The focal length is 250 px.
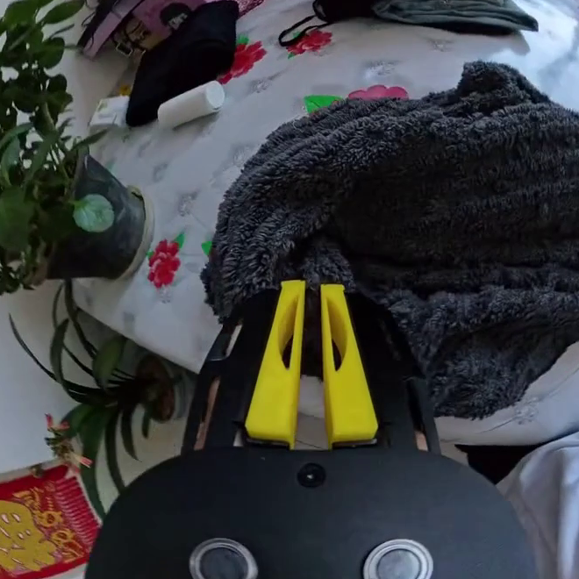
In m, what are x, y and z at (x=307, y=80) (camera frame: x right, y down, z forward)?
(0.017, -0.294, 0.272)

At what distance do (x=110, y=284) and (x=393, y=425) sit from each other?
0.51 metres

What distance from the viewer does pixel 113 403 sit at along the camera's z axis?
55.9 centimetres

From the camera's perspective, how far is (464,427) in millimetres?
181

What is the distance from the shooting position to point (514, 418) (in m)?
0.16

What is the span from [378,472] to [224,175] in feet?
1.15

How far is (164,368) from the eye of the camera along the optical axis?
71.2 cm

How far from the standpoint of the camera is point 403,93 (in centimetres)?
22.0

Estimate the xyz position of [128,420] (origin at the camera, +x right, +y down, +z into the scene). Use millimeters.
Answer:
(-526, 417, 638)

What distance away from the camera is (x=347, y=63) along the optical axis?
25.0cm

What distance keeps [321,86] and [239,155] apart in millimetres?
148

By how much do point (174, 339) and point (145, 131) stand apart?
448mm

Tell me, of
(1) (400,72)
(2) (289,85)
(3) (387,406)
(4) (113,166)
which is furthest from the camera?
(4) (113,166)

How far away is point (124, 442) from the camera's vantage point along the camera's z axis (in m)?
0.65

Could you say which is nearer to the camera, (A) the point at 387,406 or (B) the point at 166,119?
(A) the point at 387,406

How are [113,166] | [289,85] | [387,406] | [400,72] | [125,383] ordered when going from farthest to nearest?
[125,383] > [113,166] > [289,85] > [400,72] > [387,406]

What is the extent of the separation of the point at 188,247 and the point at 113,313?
22.5 cm

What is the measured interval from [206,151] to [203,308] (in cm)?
23.4

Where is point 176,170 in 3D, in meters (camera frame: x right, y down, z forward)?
(-0.188, -0.191, 0.355)

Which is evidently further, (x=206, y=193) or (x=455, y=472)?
(x=206, y=193)

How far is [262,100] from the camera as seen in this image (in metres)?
0.30

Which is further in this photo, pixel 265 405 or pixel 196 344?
pixel 196 344

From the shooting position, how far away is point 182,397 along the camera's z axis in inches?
27.44
